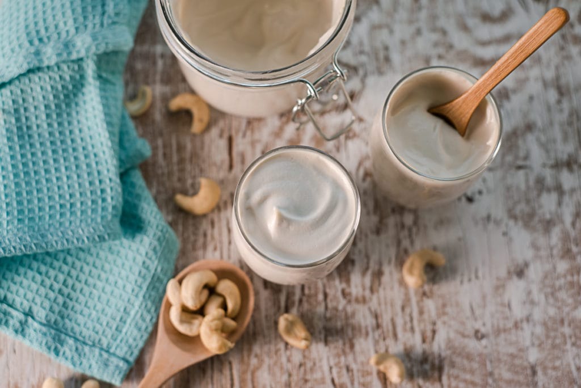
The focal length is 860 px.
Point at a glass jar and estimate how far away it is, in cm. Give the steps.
Location: (408, 175)
Opposite edges: (396, 202), (466, 73)
Span in pixels = sqrt((466 - 396)**2 + (202 - 73)**2) = 147 px
True span ~ 8.5 cm
Depth = focal length * true span / span in pixels = 860 * 8.5 / 147 = 49.7 cm
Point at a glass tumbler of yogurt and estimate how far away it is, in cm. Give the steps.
Location: (430, 140)
Opposite edges: (401, 203), (462, 71)
Span in pixels = sqrt((462 - 401)**2 + (203 - 71)**2) = 145 px
True span ~ 8.5 cm
Depth = focal length * true span / span in pixels = 860 * 8.5 / 145 = 50.4 cm
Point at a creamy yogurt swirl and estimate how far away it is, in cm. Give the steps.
Location: (297, 205)
Opposite edges: (238, 195), (356, 217)
Span in pixels = sqrt((356 - 238)**2 + (217 - 195)**2) = 120 px
True span ~ 6.7 cm
Depth = focal length * true span / span in pixels = 860 * 6.7 / 120 = 48.0 cm
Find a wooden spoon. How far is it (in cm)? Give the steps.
Location: (501, 71)
Opposite edges: (446, 121), (565, 10)
Span in pixels = sqrt((565 - 446)**2 + (121 - 10)**2) = 163 px
True span ~ 9.1 cm
Depth = focal length * true span / span in pixels = 860 * 9.1 / 163 = 48.0 cm
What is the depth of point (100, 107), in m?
0.51
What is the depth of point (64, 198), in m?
0.50
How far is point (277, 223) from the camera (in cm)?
46.5
